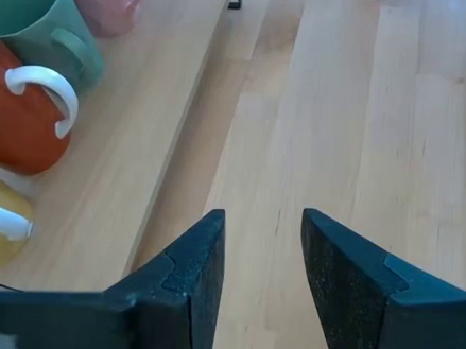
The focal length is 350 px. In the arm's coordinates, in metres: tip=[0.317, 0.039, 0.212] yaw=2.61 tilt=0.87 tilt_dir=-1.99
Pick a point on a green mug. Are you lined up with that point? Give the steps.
Green mug: at (26, 7)
Where the gripper would land, going straight down: (274, 306)
Gap right in the picture: about -0.225 m
Gap up in the picture: about 0.258 m
Picture right, in the arm's axes = (cos(yaw), sin(yaw)) = (cos(2.61), sin(2.61)) = (-0.862, 0.507)
Picture up, in the arm's axes = (-sin(yaw), cos(yaw)) = (-0.507, -0.862)
Move = gap right * picture right + gap up * picture up = -0.225 * (-0.862, 0.507) + 0.258 * (-0.507, -0.862) = (0.063, -0.336) m
Goal = tip + move = (0.317, 0.039) + (0.063, -0.336) = (0.380, -0.297) m
Distance to move = sqrt(0.063^2 + (-0.336)^2) = 0.342 m
Lined up (within 0.02 m)? 0.342 >= 0.02, so no
